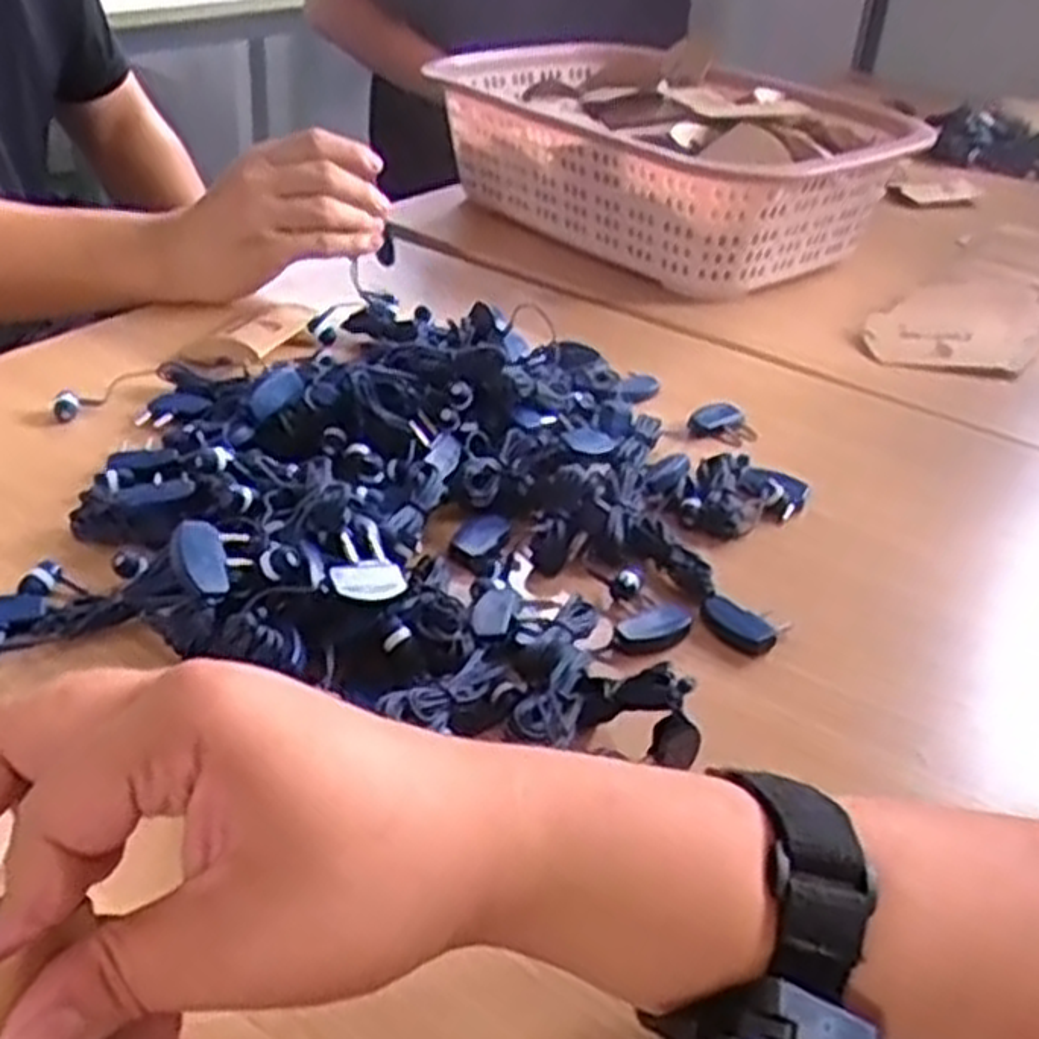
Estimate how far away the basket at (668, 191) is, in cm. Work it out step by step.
Opposite edges: (425, 68), (893, 176)
Real size ~ 39.0 cm
Apparent size = sqrt((893 - 425)**2 + (176 - 68)**2) = 480 px
Focal length ~ 1100 px
Depth = focal length * real size / apparent size = 1100 * 39.0 / 480 = 89.4 cm
